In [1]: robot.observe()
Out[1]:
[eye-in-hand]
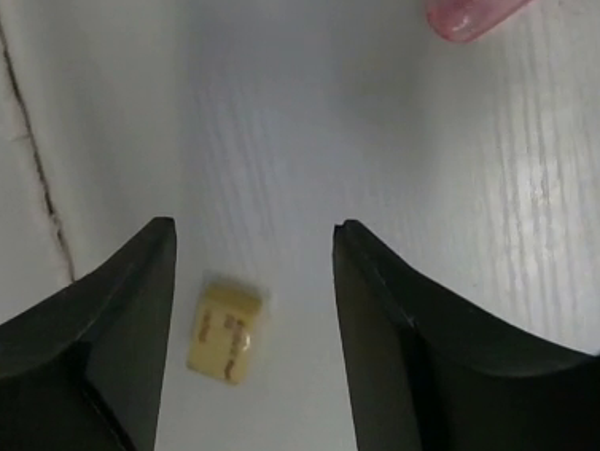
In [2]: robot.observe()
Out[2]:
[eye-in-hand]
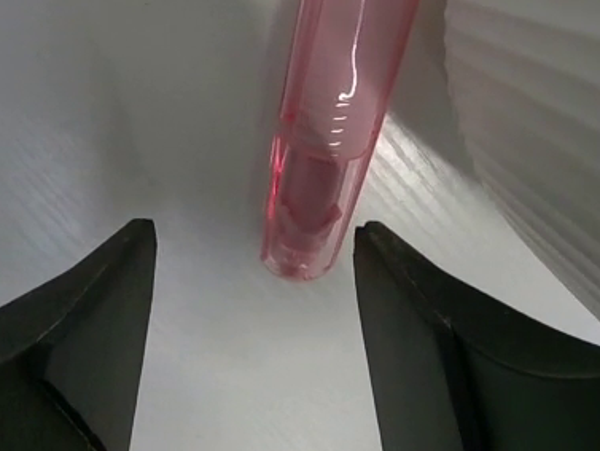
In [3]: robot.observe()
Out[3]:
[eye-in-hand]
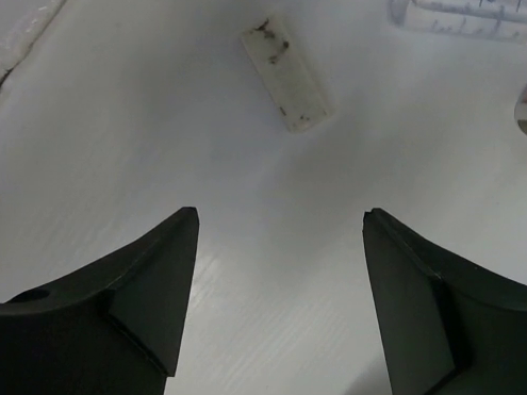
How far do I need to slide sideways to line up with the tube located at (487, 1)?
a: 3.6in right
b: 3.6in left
a
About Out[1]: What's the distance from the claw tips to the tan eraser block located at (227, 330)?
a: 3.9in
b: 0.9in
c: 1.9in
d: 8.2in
a
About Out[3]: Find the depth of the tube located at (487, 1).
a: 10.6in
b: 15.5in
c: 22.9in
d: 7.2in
d
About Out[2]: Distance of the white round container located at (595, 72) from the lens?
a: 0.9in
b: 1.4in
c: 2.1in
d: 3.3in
d
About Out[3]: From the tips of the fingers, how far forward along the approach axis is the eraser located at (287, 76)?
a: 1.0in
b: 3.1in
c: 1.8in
b
